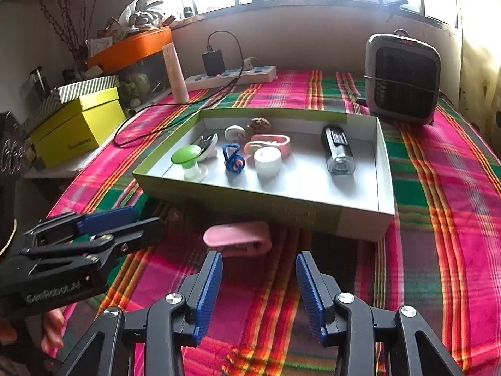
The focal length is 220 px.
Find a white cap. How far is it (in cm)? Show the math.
Position in the image: (267, 157)
Opposite edges: (255, 164), (281, 160)
Size in pixels = √((281 − 255)² + (164 − 160)²) = 26 px
True size ≈ 2.6 cm
Distance = focal length × true size / size in pixels = 220 × 2.6 / 26 = 22.0 cm
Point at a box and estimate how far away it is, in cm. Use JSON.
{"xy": [340, 206], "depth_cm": 13.6}
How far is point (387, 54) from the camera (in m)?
0.20
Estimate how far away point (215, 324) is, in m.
0.13
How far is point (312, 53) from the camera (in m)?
0.49
